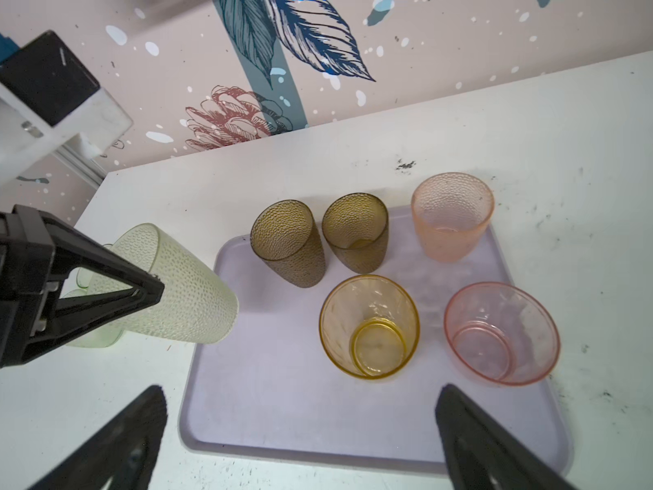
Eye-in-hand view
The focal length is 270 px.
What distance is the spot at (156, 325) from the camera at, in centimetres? 21.0
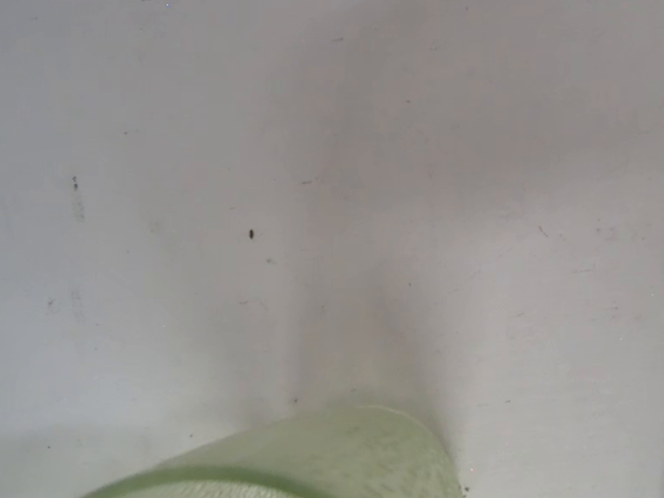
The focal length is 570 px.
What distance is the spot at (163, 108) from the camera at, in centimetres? 21.8
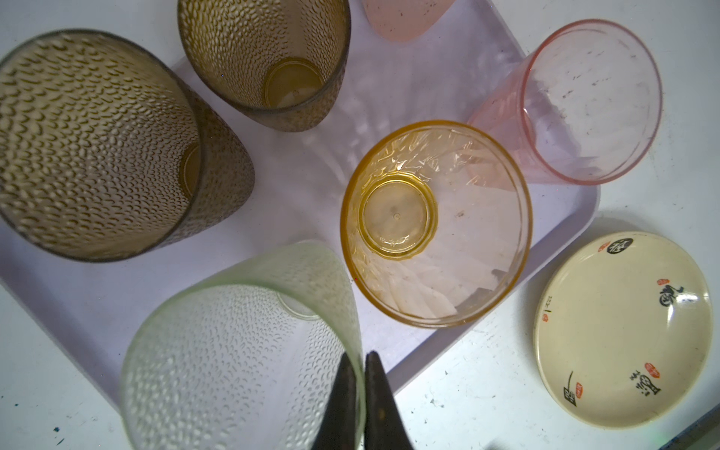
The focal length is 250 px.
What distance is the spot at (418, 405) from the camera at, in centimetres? 21.1
